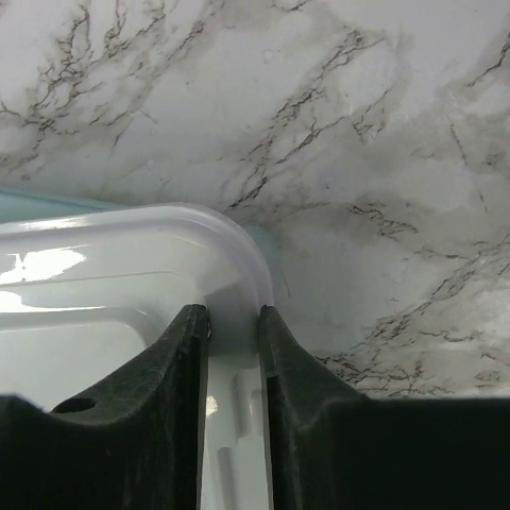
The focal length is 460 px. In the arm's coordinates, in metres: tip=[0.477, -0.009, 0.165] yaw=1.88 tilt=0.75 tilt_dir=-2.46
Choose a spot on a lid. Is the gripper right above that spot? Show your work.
Lid: at (11, 307)
Spot straight below the gripper: (234, 315)
Offset right in the image ≈ -0.074 m
Offset up in the image ≈ 0.002 m
Image right, in the arm's axes = (cos(yaw), sin(yaw)) = (cos(1.88), sin(1.88)) = (-0.304, 0.953)
Image up, in the arm's axes = (-sin(yaw), cos(yaw)) = (-0.953, -0.304)
Move = offset right × image right + offset up × image up = -0.074 × (-0.304, 0.953) + 0.002 × (-0.953, -0.304) = (0.021, -0.071) m
New position = tip + move = (0.477, -0.009) + (0.021, -0.071) = (0.498, -0.080) m
Distance to move = √(0.021² + (-0.071)²) = 0.074 m
Lined up (within 0.02 m)? 0.074 ≥ 0.02, so no
